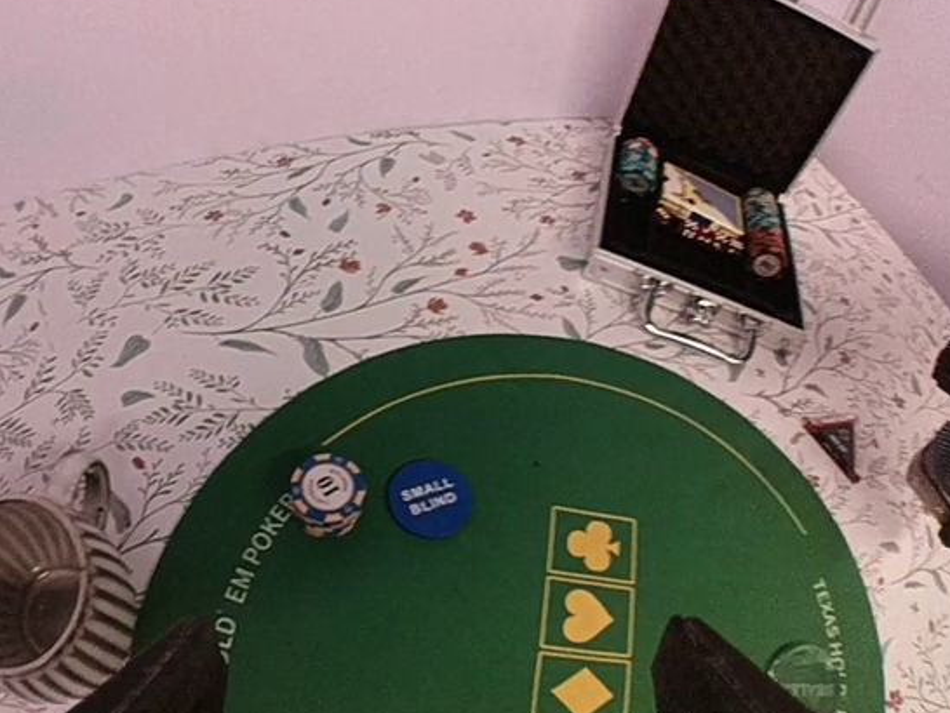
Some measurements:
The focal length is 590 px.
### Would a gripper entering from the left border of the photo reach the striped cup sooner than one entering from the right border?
yes

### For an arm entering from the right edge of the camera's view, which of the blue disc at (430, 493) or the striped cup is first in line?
the blue disc

